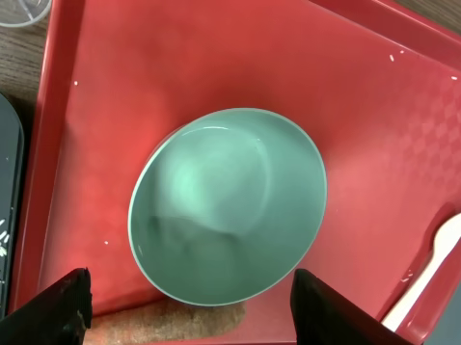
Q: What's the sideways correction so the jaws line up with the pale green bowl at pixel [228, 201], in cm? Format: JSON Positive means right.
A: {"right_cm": 2.5}
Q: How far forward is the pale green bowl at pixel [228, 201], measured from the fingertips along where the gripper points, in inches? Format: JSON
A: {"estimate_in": 4.8}
